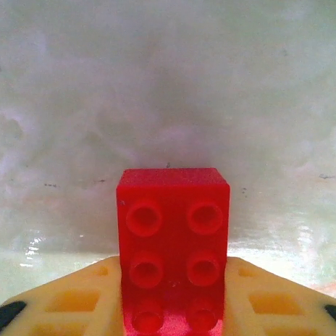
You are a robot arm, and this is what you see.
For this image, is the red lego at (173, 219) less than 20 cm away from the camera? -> yes
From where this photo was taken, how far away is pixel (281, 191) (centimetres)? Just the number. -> 10.2
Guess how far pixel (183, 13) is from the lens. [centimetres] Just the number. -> 8.7
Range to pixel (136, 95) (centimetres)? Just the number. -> 9.2
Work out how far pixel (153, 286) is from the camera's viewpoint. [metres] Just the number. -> 0.079
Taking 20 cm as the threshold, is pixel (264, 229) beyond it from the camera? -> no
